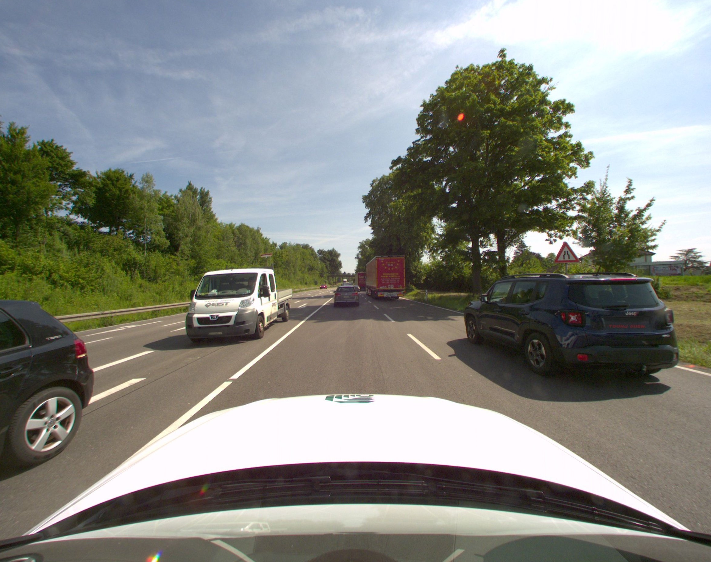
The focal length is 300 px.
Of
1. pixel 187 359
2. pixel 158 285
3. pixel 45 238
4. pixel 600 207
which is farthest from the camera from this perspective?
pixel 158 285

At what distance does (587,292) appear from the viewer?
4189 millimetres

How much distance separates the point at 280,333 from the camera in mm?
9370

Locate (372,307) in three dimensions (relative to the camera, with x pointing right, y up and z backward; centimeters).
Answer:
(103, -169, -1899)

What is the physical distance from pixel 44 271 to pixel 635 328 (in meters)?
30.6

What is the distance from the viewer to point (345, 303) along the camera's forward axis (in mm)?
19281

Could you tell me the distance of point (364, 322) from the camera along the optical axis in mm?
11781

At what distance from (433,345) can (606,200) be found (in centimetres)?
1379

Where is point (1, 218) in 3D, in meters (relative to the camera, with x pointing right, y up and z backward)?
(-28.92, 5.03, -23.06)

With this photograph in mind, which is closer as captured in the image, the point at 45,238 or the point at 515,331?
the point at 515,331

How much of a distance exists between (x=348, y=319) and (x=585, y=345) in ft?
31.7

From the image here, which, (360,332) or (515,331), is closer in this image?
(515,331)

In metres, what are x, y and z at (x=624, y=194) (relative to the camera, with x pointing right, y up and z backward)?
(13.75, 4.36, -15.70)

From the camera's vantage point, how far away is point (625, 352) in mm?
3765

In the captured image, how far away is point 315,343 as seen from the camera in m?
7.72

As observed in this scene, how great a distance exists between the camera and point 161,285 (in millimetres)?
31401

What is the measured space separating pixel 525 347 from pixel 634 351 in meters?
1.53

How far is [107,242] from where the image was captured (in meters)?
27.4

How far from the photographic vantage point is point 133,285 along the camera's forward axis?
2770 centimetres

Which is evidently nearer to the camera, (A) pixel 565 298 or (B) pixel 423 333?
(A) pixel 565 298

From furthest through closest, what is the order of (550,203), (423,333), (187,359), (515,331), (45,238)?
(45,238) > (550,203) > (423,333) > (187,359) > (515,331)

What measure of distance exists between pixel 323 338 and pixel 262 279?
113 inches

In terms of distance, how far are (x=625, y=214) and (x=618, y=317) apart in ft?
52.5
